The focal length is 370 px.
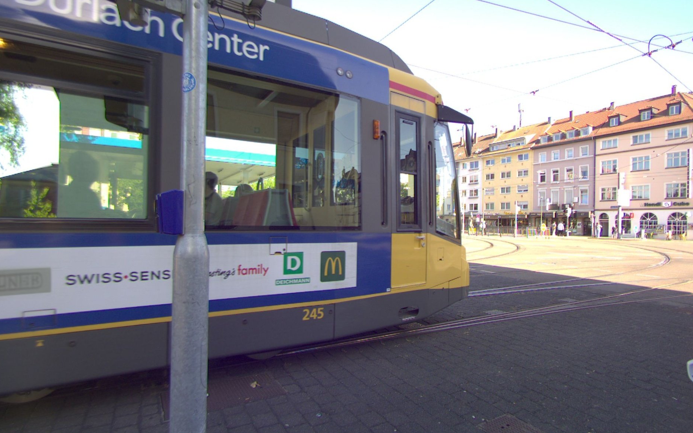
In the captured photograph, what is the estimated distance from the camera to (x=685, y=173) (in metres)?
45.0

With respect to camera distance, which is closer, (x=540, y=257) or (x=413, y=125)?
(x=413, y=125)

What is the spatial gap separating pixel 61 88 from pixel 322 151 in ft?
6.16

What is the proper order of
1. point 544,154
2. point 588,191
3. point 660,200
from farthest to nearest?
point 544,154
point 588,191
point 660,200

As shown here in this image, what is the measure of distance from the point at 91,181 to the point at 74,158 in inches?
6.6

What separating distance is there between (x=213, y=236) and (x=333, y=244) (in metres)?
1.10

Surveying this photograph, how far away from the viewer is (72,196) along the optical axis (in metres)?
2.43

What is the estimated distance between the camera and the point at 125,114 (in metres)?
2.53

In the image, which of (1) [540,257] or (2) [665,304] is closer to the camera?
(2) [665,304]

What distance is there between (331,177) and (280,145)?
1701 millimetres

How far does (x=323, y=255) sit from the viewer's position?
3370mm

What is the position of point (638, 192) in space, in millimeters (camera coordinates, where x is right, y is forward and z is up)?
(39946, 49427, 3135)

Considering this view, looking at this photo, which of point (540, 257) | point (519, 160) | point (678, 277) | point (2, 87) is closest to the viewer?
point (2, 87)

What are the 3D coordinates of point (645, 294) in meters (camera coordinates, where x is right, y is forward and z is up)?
(5.69, 6.88, -1.42)

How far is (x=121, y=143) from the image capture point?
2.52 metres

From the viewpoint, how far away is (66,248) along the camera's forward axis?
2.41m

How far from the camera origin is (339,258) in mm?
3500

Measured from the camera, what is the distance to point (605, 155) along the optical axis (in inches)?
2085

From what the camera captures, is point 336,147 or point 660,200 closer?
point 336,147

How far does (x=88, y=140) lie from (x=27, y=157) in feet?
2.09

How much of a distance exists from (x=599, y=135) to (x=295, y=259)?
64.3m

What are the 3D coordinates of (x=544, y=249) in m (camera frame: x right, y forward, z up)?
(9.35, 17.15, -1.48)

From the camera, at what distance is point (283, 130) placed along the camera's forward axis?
5420mm
